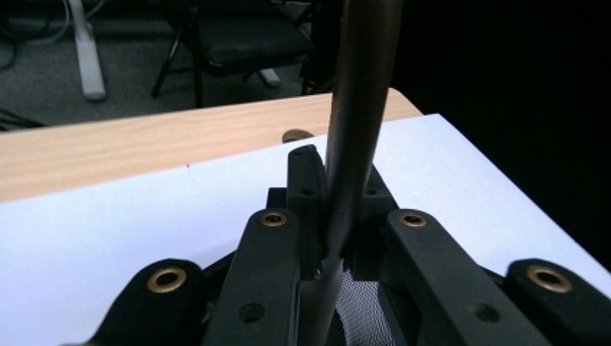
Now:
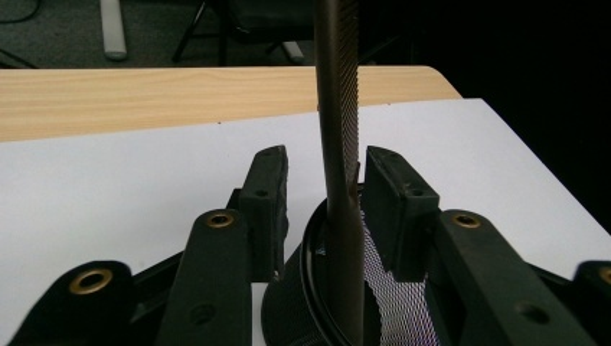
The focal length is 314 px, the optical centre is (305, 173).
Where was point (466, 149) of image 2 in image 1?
[424, 164]
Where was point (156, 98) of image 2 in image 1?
[127, 148]
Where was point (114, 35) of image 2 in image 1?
[92, 76]
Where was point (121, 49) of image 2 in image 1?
[100, 90]
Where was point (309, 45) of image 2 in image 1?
[284, 69]
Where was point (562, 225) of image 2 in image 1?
[518, 226]
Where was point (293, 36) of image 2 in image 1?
[266, 65]
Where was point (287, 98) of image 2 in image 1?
[253, 134]
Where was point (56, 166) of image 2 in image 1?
[34, 225]
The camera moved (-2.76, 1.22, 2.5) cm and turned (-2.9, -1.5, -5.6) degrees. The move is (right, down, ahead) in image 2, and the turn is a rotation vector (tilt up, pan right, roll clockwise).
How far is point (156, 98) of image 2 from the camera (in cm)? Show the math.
Same point in image 1: (127, 148)
Lens distortion: small
With the camera's turn undone = (127, 148) rotated by (2.9, 1.5, 5.6) degrees = (141, 116)
Disparity in y = 116 - 98 = 18 px
Pixels from centre = 116 - 173 = -57 px
Depth = (focal length · move down - pixels from centre · move ahead) / disparity = (314 · 1.22 - (-57) · 2.5) / 18 = (383.08 - (-142.5)) / 18 = 525.58 / 18 = 29.2 cm
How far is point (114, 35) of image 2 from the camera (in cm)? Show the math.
Same point in image 1: (92, 76)
Lens distortion: small
With the camera's turn undone = (92, 76) rotated by (2.9, 1.5, 5.6) degrees = (111, 40)
Disparity in y = 40 - 35 = 5 px, too small to triangulate
Depth ≈ 115.6 cm
